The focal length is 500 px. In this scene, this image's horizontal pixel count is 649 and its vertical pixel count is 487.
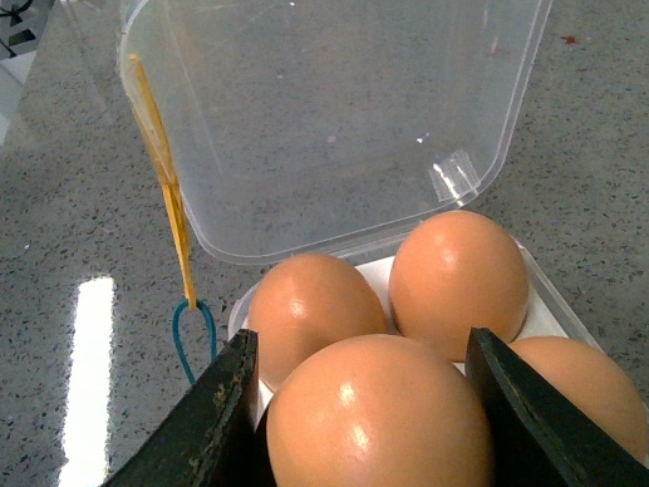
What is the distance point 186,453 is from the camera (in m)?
0.065

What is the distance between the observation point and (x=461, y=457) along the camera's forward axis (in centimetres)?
7.3

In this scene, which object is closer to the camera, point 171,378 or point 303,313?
point 303,313

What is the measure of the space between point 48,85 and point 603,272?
1.299 ft

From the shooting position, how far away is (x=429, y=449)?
0.236 ft

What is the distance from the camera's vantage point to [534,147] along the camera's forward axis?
260mm

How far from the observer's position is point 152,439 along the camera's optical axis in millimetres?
68

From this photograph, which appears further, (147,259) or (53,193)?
(53,193)

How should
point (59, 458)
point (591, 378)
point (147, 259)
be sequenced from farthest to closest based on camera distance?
point (147, 259), point (59, 458), point (591, 378)

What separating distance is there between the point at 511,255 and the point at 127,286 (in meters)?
0.165

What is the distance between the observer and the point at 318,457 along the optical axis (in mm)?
73

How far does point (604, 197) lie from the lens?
23.0cm

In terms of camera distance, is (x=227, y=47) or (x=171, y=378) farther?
(x=171, y=378)

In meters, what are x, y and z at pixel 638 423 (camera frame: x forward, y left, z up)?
(0.108, -0.067, -0.038)

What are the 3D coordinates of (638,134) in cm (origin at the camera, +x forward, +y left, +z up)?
(25.8, -16.1, 5.6)

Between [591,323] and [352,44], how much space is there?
0.134m

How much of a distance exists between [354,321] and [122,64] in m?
0.084

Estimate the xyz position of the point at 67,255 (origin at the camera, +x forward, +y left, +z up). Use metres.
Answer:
(0.244, 0.128, -0.006)

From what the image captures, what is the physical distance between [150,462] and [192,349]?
13.9 cm

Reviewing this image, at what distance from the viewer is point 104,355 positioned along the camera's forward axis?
0.657 feet

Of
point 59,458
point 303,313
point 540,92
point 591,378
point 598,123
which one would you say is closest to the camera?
point 591,378

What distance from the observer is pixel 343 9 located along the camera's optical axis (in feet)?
0.415
